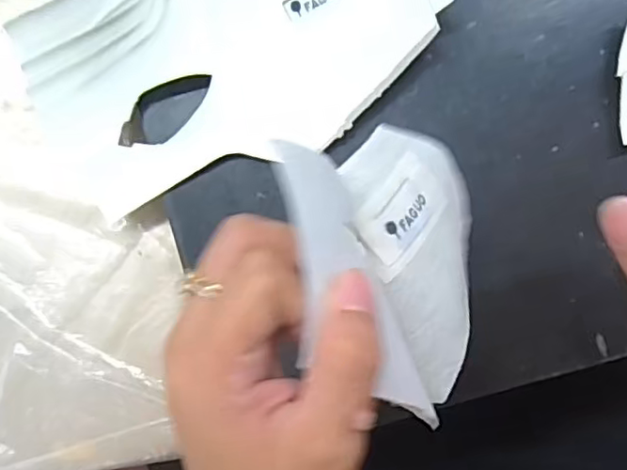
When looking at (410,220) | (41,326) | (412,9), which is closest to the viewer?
(410,220)

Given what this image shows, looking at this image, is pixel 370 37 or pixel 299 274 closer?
pixel 299 274

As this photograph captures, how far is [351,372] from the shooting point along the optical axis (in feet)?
0.584

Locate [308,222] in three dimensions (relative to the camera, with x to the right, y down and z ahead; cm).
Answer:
(-0.1, -0.4, 19.5)

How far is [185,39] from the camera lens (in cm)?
32.2

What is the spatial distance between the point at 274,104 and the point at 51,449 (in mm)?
243

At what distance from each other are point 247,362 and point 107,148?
8.11 inches

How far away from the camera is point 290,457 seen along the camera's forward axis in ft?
0.596

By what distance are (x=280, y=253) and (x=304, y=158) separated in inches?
1.59

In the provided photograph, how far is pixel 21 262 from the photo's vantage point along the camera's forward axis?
37.1 centimetres

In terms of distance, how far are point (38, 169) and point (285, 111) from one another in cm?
15.7

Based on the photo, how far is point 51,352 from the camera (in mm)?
364

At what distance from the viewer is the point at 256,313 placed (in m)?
0.177

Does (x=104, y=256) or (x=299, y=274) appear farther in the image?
(x=104, y=256)

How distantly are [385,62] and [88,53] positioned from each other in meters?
0.158

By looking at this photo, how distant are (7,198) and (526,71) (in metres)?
0.309

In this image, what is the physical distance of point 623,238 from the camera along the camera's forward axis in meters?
0.208

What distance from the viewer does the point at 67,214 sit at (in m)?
0.369

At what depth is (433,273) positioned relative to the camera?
270 mm

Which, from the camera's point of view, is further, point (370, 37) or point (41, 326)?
point (41, 326)

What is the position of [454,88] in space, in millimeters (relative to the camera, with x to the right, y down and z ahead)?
(75, -78, 327)

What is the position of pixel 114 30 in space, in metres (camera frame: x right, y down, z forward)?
(-0.106, -0.108, 0.326)

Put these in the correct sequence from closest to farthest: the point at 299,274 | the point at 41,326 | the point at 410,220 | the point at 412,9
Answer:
the point at 299,274
the point at 410,220
the point at 412,9
the point at 41,326
